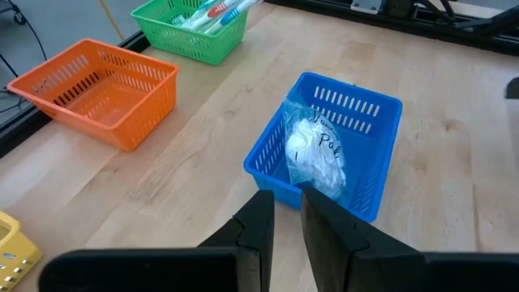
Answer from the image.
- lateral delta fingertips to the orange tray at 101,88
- 232 millimetres left.
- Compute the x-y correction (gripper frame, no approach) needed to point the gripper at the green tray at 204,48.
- Go 93 millimetres left and 63 millimetres up.
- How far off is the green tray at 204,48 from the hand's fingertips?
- About 325 millimetres straight-line.
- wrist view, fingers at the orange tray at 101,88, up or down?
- Up.
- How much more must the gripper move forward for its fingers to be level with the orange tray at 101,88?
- 269 millimetres from the fingertips.
